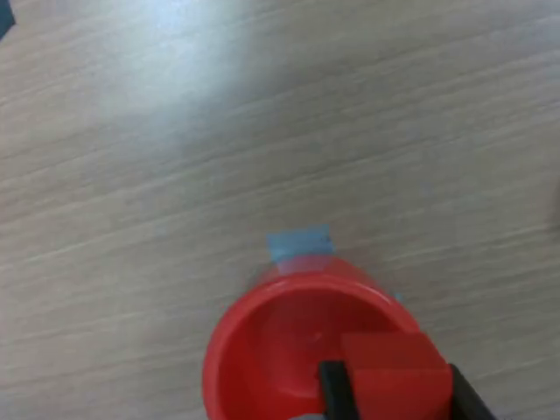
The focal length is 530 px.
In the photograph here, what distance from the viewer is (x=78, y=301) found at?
0.974ft

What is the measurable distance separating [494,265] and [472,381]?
6.5cm

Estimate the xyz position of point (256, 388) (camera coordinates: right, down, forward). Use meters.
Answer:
(-0.011, 0.091, 0.275)

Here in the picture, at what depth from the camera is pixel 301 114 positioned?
278mm

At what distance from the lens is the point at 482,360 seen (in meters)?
0.291

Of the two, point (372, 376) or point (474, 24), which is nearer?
point (372, 376)

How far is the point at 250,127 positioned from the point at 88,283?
12.3 centimetres

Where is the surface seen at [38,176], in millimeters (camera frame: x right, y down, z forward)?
(-128, -19, 288)

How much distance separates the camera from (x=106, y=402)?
11.97 inches

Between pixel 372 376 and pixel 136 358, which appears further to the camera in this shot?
pixel 136 358

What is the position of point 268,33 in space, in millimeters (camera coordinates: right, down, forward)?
(-6, -91, 273)

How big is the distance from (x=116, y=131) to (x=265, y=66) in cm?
8.5

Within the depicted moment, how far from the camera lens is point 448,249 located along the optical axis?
284 millimetres

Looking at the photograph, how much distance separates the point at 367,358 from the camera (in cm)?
14.6

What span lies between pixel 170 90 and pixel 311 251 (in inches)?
4.45

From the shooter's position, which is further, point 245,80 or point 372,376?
point 245,80

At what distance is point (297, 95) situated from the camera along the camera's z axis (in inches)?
10.89

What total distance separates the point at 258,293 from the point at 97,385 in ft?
0.463

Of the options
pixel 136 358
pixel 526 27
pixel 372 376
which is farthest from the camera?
pixel 136 358

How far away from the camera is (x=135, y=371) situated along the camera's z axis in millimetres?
301

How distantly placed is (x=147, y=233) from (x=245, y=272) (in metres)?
0.057

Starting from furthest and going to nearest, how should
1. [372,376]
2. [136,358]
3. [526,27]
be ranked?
[136,358], [526,27], [372,376]

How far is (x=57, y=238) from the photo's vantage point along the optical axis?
292 millimetres
